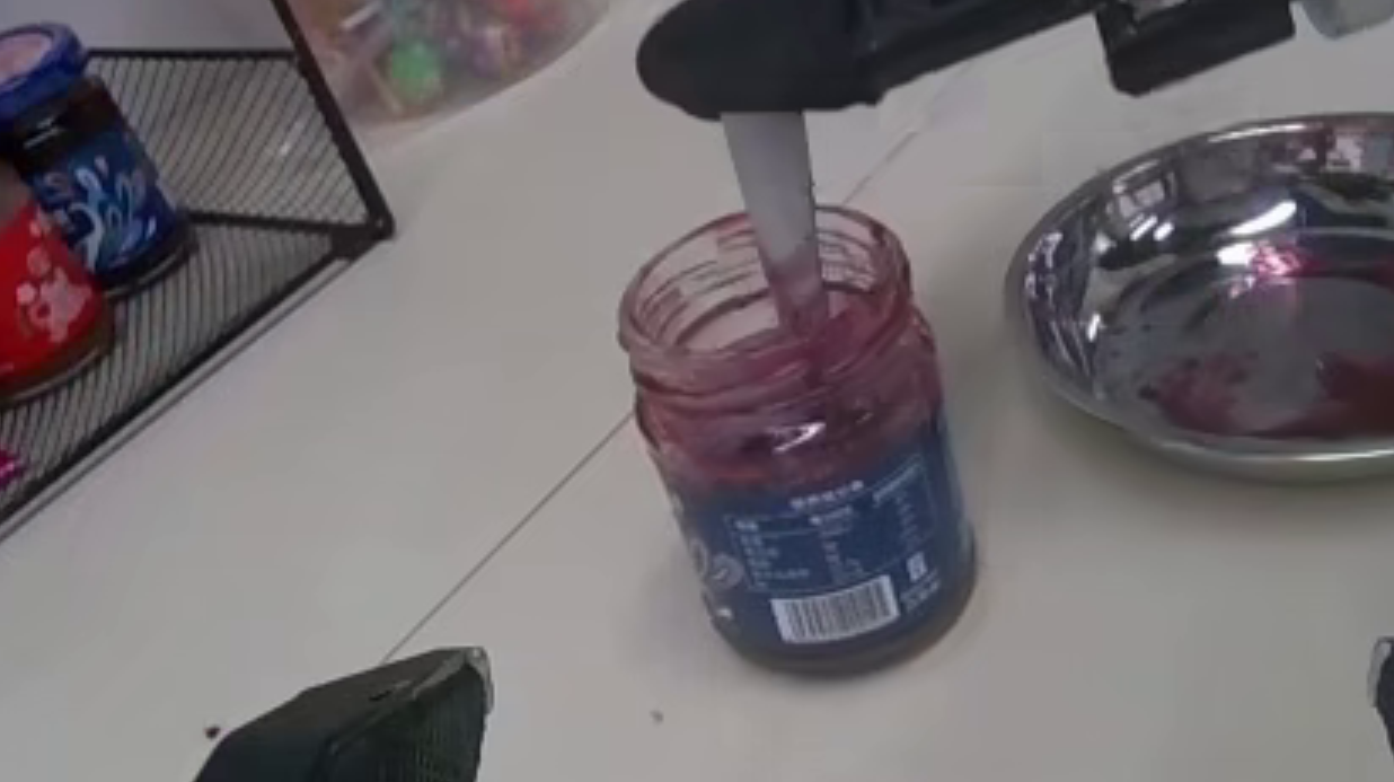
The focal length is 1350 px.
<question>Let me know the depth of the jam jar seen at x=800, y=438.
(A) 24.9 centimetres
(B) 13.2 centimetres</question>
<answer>A</answer>
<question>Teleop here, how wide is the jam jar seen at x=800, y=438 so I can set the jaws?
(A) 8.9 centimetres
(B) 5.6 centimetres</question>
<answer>B</answer>
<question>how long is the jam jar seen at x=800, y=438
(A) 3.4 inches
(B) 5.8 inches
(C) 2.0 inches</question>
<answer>A</answer>
